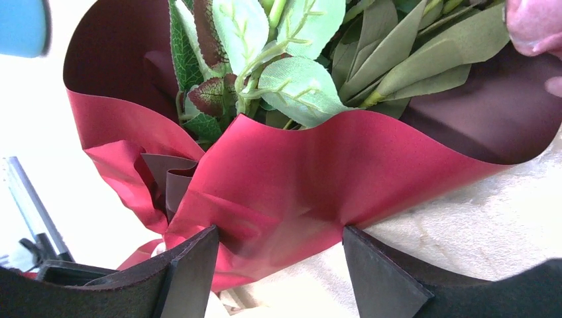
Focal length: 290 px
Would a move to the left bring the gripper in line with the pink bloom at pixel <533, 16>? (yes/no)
No.

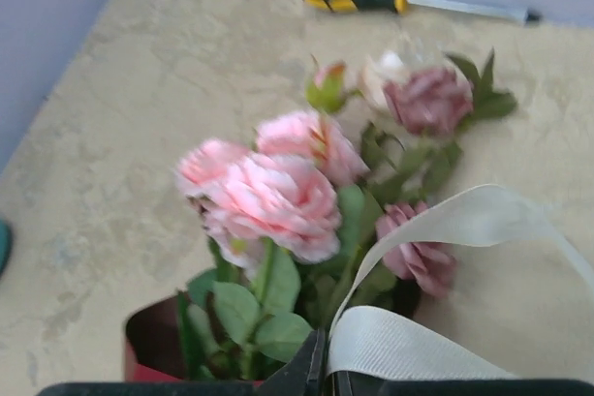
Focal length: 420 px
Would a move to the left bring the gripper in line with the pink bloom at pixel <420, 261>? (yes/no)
No.

